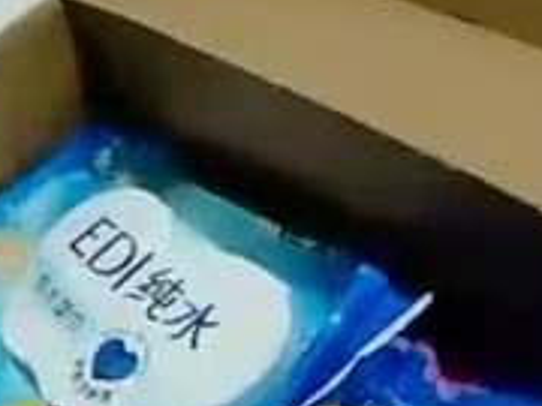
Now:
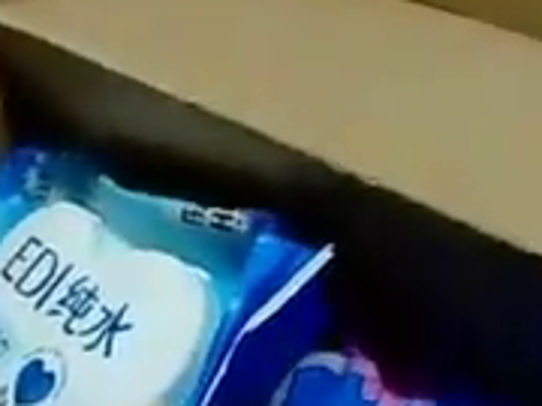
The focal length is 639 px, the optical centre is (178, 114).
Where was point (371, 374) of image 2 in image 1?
[431, 358]
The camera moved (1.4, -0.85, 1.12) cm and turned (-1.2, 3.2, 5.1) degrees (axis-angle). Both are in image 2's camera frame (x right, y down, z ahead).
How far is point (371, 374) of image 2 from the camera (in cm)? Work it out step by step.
Same point in image 1: (431, 358)
Lens distortion: too large to triangulate
Estimated depth ≈ 11.8 cm
